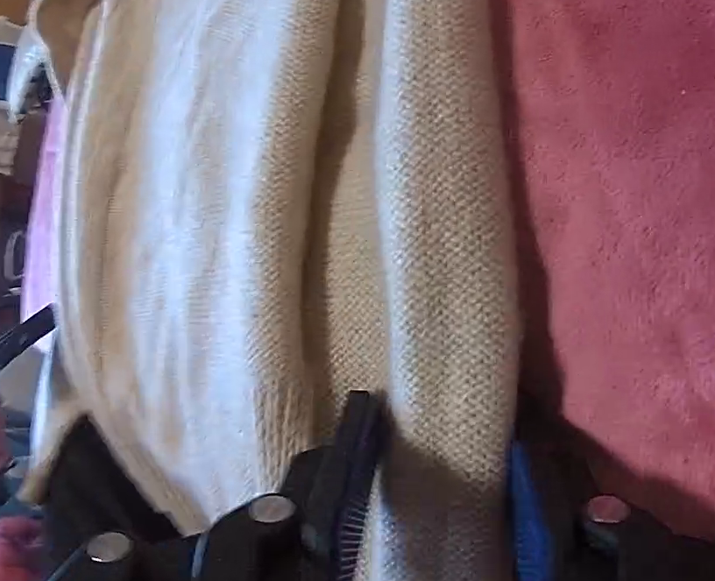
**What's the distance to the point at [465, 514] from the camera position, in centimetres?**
10.0 centimetres

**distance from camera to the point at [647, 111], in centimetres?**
8.2 centimetres

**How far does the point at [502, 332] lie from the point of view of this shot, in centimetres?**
10.0 centimetres

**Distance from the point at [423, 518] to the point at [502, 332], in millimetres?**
43 millimetres

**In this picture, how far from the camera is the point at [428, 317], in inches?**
4.1 inches

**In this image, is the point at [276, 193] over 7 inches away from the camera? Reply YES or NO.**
NO

